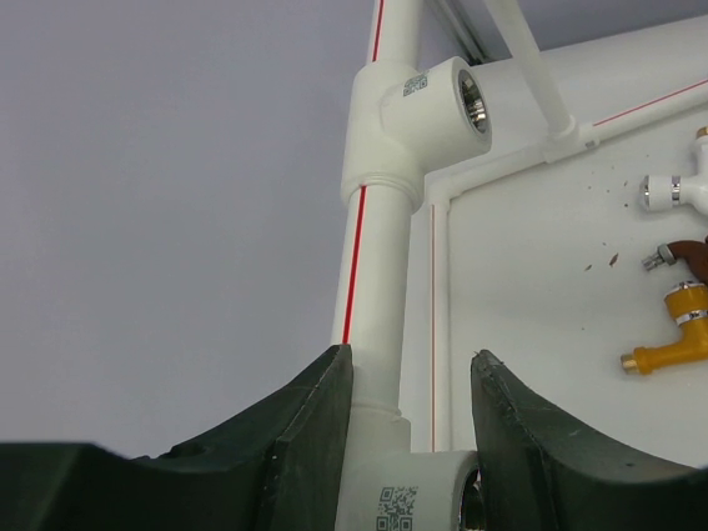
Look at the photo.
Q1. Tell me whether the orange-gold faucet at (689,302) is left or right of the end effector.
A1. right

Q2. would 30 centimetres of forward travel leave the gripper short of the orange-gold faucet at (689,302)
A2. nope

